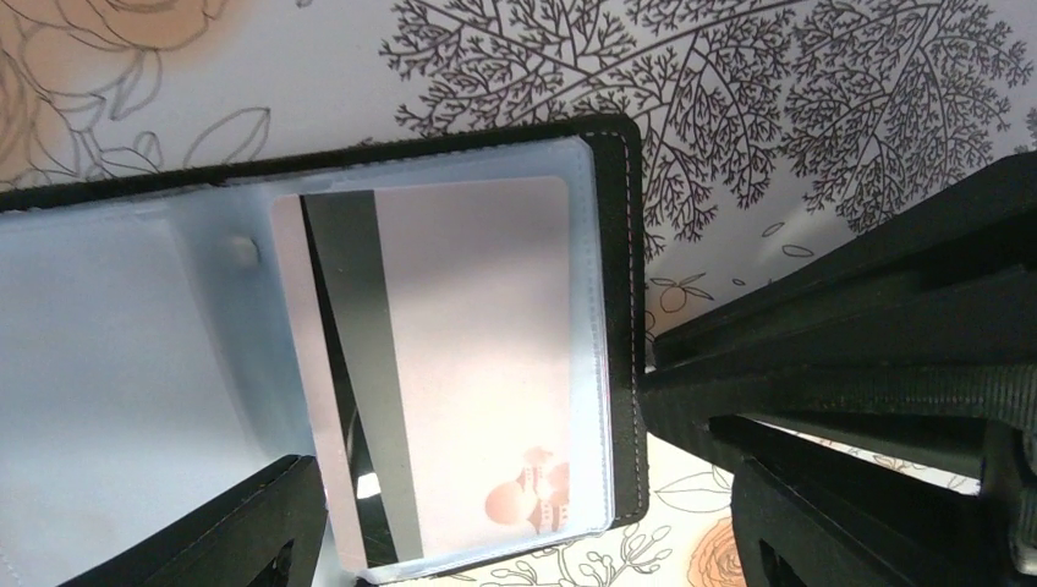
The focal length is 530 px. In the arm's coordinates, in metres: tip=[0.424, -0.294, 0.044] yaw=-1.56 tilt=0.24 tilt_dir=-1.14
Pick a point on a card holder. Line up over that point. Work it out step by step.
Card holder: pixel (203, 213)
Where the gripper would land: (507, 415)
Error right in the picture ≈ -0.053 m
Error up in the picture ≈ 0.048 m
Picture right, in the arm's axes = (cos(yaw), sin(yaw)) = (cos(-1.56), sin(-1.56)) = (0.011, -1.000)
Picture up, in the arm's axes = (-sin(yaw), cos(yaw)) = (1.000, 0.011)
Move = error right · picture right + error up · picture up = -0.053 · (0.011, -1.000) + 0.048 · (1.000, 0.011) = (0.047, 0.054) m
Target = tip + move = (0.424, -0.294) + (0.047, 0.054) = (0.471, -0.240) m
Distance to move = √(0.047² + 0.054²) = 0.072 m
Already lined up (within 0.02 m)? 0.072 ≥ 0.02, so no
